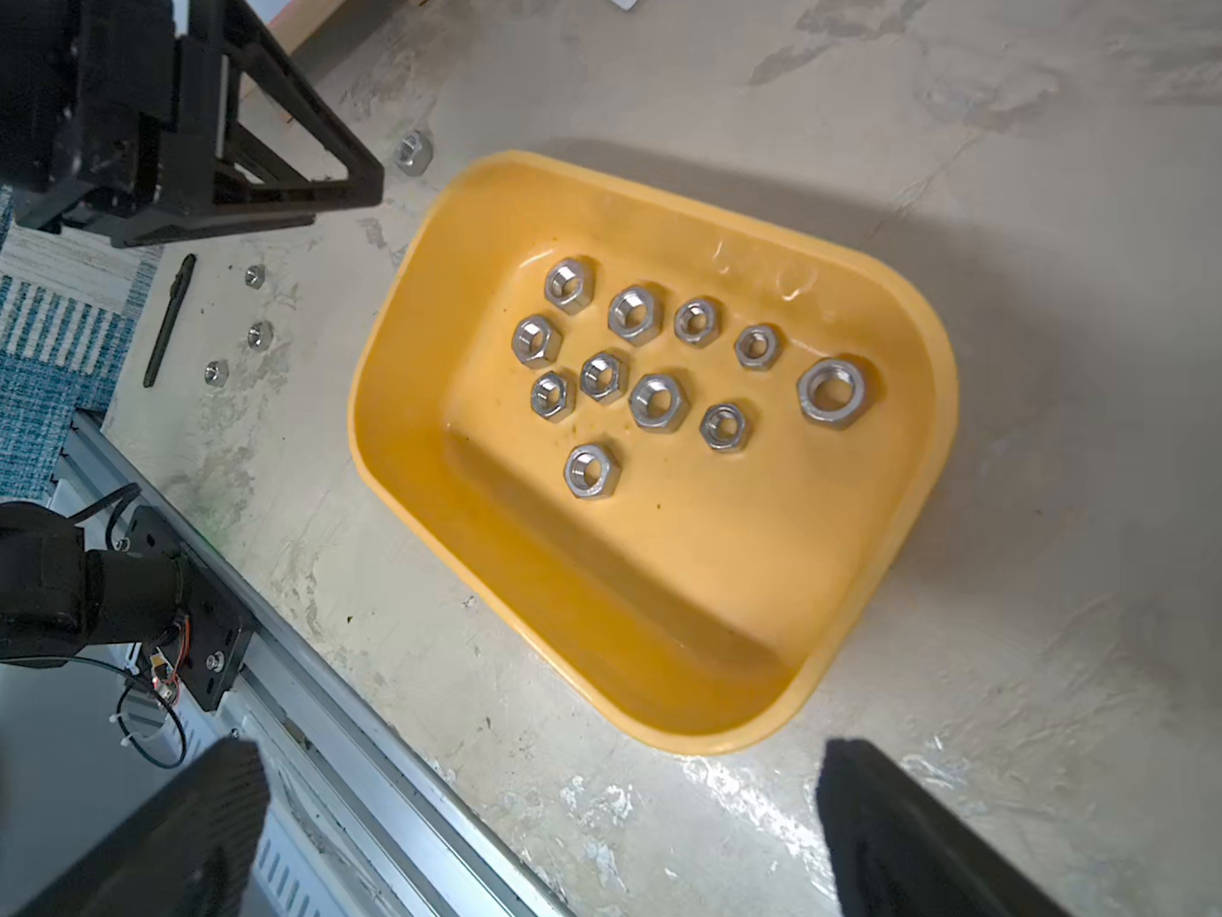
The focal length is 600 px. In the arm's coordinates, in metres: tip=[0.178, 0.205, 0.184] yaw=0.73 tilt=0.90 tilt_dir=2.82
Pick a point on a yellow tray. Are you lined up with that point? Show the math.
Yellow tray: pixel (688, 592)
Spot straight below the gripper: (771, 689)
Gap right in the picture: about -0.033 m
Gap up in the picture: about 0.035 m
Picture right, in the arm's axes = (cos(yaw), sin(yaw)) = (cos(0.73), sin(0.73)) = (0.745, 0.667)
Picture up, in the arm's axes = (-sin(yaw), cos(yaw)) = (-0.667, 0.745)
Move = gap right * picture right + gap up * picture up = -0.033 * (0.745, 0.667) + 0.035 * (-0.667, 0.745) = (-0.048, 0.004) m
New position = tip + move = (0.178, 0.205) + (-0.048, 0.004) = (0.130, 0.209) m
Length of the move = sqrt((-0.048)^2 + 0.004^2) = 0.048 m
Lined up (within 0.02 m)? 0.048 >= 0.02, so no
